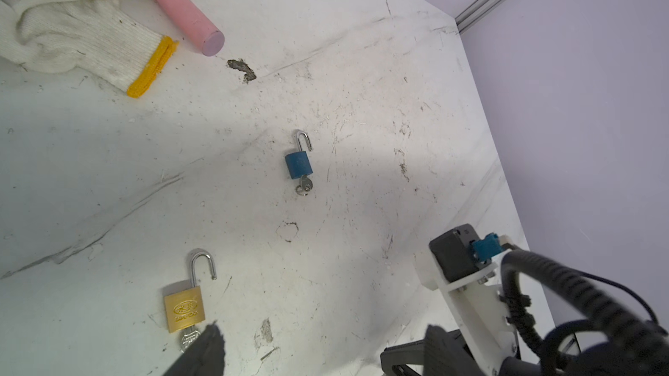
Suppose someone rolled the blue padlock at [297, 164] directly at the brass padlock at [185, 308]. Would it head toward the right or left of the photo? left
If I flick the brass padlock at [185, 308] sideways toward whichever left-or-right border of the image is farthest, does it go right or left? right
